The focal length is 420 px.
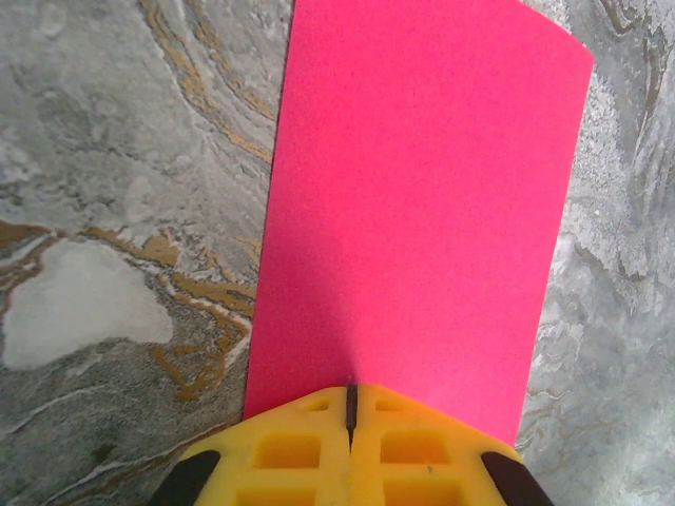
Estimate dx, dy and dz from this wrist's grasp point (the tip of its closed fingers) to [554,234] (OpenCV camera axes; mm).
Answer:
(54, -40, 14)

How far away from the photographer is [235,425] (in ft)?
0.226

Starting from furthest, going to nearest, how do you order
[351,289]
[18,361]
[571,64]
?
[571,64] → [351,289] → [18,361]

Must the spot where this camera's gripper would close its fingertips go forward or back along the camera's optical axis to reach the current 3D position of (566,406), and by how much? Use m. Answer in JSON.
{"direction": "forward", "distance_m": 0.043}

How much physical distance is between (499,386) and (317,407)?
5.6 cm

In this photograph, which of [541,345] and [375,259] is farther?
[541,345]

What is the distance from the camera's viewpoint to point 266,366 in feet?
0.222

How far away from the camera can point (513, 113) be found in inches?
3.51

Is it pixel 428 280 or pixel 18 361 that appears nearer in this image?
pixel 18 361

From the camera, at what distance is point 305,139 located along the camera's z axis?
0.206 feet

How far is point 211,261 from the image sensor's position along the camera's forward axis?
0.191 feet

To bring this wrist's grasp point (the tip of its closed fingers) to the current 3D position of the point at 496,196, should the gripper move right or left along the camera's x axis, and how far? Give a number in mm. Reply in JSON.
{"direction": "right", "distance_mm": 33}

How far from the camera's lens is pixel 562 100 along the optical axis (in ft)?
0.321

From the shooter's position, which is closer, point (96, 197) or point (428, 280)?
point (96, 197)

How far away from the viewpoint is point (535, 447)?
13.0 centimetres

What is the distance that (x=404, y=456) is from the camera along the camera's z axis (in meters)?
0.072

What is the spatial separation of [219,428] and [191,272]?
2.6cm

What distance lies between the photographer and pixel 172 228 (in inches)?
2.13

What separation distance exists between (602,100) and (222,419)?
0.118 meters

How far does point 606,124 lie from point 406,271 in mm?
78

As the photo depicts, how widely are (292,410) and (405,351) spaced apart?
1.01 inches

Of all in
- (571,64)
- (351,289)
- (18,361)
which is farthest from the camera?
(571,64)

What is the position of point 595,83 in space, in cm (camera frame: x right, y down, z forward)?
(6.4, -4.3, 10.4)

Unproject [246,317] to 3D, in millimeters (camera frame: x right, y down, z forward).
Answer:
(-15, 10, 63)

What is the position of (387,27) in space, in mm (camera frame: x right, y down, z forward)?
(7, -37, 67)

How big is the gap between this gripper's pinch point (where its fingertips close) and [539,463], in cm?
8.3

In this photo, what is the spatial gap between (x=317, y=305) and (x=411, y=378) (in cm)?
3.1
